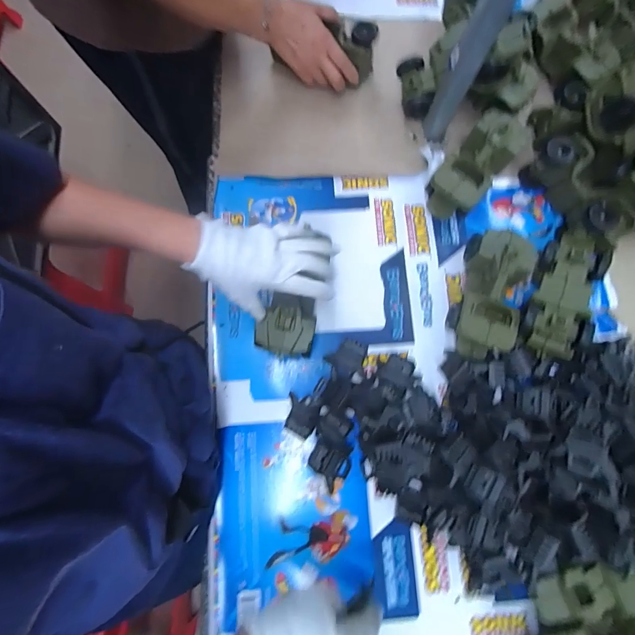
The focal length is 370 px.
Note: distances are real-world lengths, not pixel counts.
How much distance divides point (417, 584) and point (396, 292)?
1.288 ft

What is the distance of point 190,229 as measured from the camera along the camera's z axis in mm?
381

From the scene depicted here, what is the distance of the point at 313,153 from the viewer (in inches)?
25.59

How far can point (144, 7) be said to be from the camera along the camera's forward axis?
1.613ft

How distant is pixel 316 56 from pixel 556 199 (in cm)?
43.5

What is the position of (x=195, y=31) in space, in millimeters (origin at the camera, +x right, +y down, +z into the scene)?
(-184, -432, 547)

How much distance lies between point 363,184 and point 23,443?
540 mm

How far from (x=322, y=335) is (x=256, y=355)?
10.3 cm

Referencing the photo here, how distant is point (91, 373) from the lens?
0.246m

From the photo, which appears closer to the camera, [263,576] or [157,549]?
[157,549]

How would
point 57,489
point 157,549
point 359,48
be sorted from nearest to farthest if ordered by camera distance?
point 57,489 < point 157,549 < point 359,48

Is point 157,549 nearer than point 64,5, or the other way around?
point 157,549

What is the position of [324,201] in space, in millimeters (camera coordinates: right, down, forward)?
(11, -192, 605)

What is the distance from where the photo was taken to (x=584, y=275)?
51.0 cm

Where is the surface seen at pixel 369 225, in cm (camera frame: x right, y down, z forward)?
(8.3, -14.7, 58.6)

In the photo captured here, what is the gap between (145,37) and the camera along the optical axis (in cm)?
52.6

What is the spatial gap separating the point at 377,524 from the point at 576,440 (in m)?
0.272

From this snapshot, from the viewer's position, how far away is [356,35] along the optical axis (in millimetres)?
571

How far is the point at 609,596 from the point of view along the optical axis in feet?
1.447

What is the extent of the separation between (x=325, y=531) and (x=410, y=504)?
0.121 m

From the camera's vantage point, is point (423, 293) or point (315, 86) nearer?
point (423, 293)

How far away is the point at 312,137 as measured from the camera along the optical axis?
25.71 inches

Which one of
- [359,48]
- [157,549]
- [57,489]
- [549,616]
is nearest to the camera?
[57,489]
